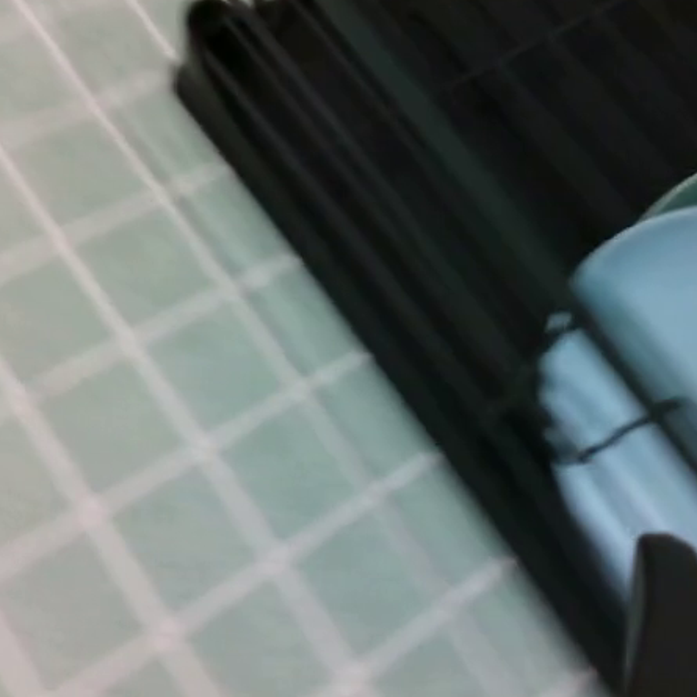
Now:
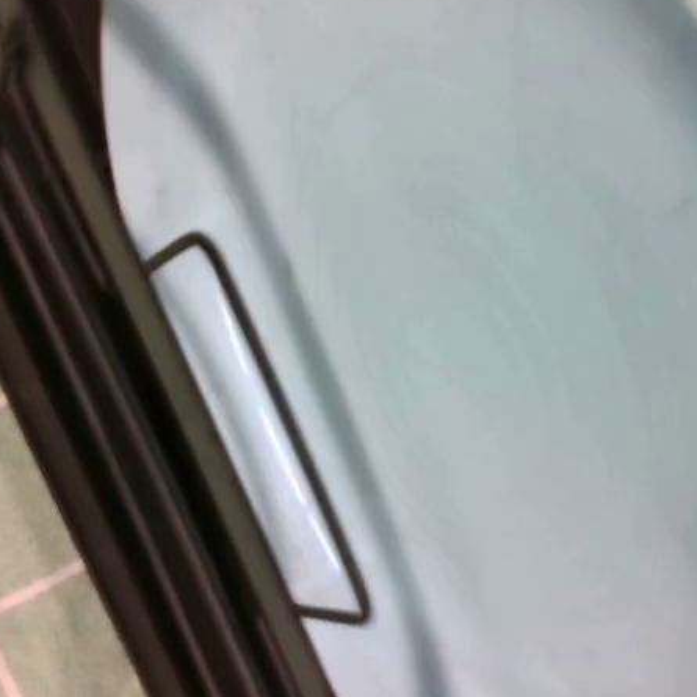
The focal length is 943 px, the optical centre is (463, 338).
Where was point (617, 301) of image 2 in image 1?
out of view
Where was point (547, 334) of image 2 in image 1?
out of view
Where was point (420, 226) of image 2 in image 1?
out of view
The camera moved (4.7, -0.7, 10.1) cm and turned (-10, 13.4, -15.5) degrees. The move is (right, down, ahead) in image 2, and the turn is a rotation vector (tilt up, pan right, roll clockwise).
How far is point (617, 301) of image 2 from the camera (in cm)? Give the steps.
Match in image 1: out of view, so can't triangulate
Depth by eye ~ 15.5 cm
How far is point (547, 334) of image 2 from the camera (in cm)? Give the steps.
Match in image 1: out of view, so can't triangulate
Depth by eye ~ 17.2 cm
